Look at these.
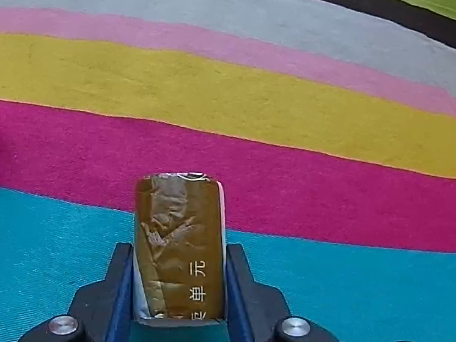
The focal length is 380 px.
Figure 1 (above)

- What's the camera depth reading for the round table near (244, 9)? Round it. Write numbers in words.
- twenty-two centimetres
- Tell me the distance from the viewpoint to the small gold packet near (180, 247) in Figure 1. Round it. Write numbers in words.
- eleven centimetres
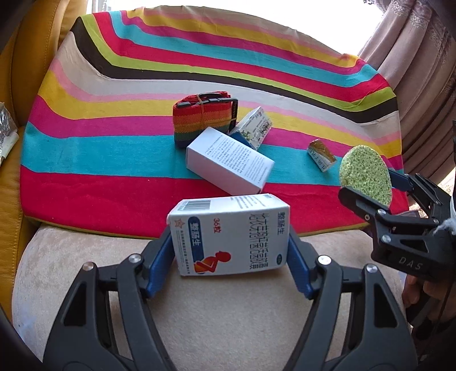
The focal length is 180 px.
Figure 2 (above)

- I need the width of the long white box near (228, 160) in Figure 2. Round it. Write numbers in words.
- five centimetres
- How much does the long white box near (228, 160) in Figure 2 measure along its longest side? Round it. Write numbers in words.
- eight centimetres
